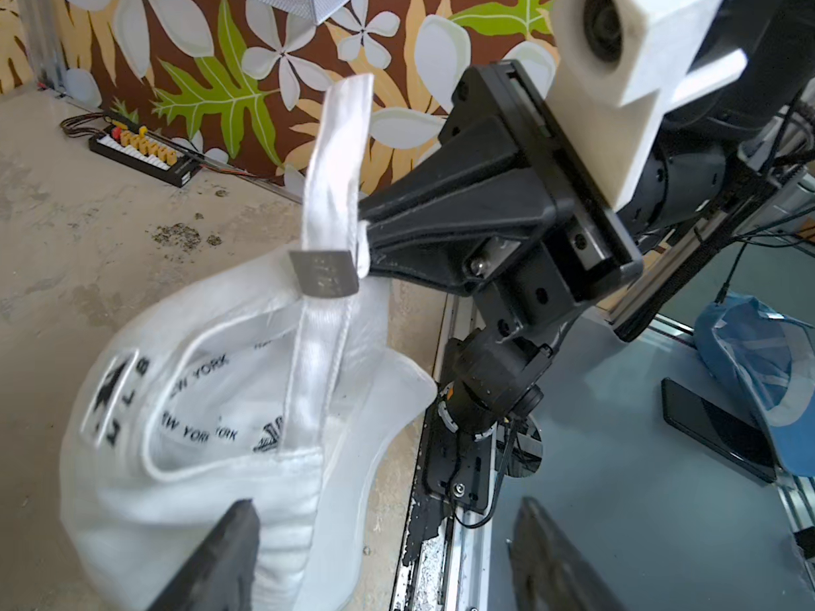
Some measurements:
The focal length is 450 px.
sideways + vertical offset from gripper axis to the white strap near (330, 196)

0.7 inches left / 2.0 inches up

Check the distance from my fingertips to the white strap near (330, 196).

3.1 inches

